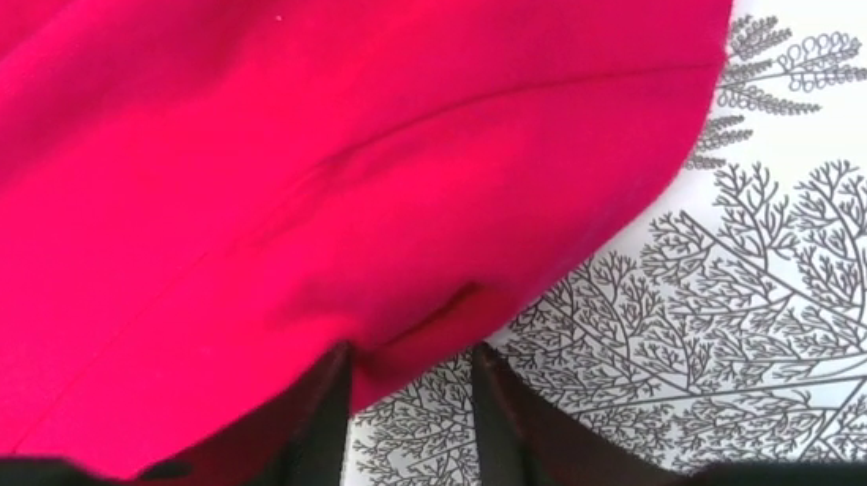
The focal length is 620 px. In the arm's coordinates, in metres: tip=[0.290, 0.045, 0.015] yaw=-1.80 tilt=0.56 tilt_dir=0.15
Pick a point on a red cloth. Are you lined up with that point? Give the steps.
Red cloth: pixel (234, 131)
Where the gripper would land: (411, 354)
Gap right in the picture ~ -0.042 m
Gap up in the picture ~ 0.052 m
Picture right, in the arm's axes = (cos(yaw), sin(yaw)) = (cos(-1.80), sin(-1.80)) = (-0.227, -0.974)
Picture up, in the arm's axes = (-sin(yaw), cos(yaw)) = (0.974, -0.227)
Move = gap right * picture right + gap up * picture up = -0.042 * (-0.227, -0.974) + 0.052 * (0.974, -0.227) = (0.060, 0.029) m
Target = tip + move = (0.290, 0.045) + (0.060, 0.029) = (0.350, 0.074) m
Length of the move = sqrt(0.060**2 + 0.029**2) = 0.067 m
Lined up (within 0.02 m)? 0.067 >= 0.02, so no
